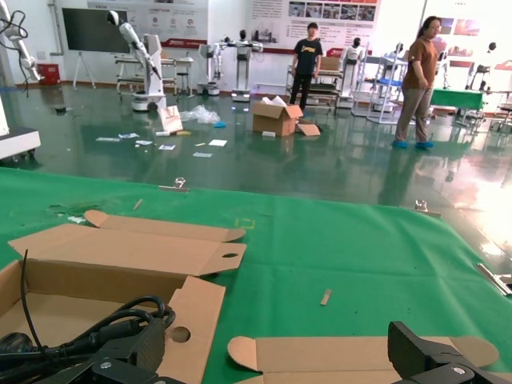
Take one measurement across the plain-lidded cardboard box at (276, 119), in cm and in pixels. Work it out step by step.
Physical span ~ 57.9 cm
Endpoints: (254, 117), (296, 121)
Span in the image = sqrt((296 - 254)**2 + (121 - 117)**2) = 42 px
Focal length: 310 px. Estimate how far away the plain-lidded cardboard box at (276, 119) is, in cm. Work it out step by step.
Depth = focal length * physical span / span in the image = 310 * 57.9 / 42 = 427.4 cm
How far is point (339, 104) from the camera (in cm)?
574.8
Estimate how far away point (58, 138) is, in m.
3.495
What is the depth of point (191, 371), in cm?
26.7
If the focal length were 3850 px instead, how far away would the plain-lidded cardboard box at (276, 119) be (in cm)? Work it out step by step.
Depth = focal length * physical span / span in the image = 3850 * 57.9 / 42 = 5307.5 cm
